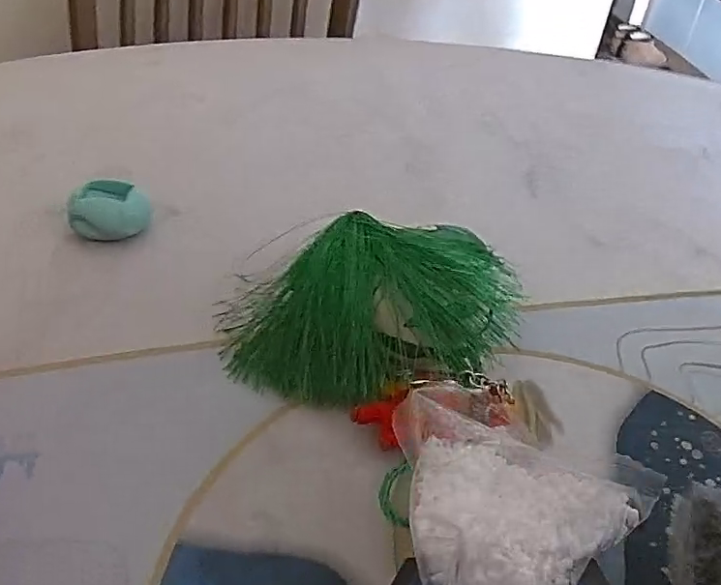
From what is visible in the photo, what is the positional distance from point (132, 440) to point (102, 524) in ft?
0.11

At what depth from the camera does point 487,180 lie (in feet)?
1.28

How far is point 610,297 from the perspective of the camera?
0.32 m

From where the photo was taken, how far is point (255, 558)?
21.0 cm

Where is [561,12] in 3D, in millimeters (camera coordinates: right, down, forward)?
(362, -554, 1295)

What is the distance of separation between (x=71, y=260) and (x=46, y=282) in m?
0.02

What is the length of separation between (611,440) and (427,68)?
325 millimetres

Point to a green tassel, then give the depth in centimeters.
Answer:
[369, 311], 25.1 centimeters

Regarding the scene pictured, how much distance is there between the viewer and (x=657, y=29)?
9.211ft

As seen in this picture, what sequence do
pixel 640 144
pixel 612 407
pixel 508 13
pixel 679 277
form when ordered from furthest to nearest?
pixel 508 13 > pixel 640 144 > pixel 679 277 > pixel 612 407

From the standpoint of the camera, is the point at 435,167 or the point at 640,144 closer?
the point at 435,167

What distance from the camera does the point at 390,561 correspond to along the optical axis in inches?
8.39

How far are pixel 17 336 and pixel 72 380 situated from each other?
3.8 centimetres

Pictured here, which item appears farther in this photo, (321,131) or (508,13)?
(508,13)

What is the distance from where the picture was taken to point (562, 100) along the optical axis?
0.49m

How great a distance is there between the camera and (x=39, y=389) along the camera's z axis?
254 millimetres

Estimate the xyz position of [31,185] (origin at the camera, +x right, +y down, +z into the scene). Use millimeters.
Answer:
(-175, -61, 353)

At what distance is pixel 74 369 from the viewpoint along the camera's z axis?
0.26m
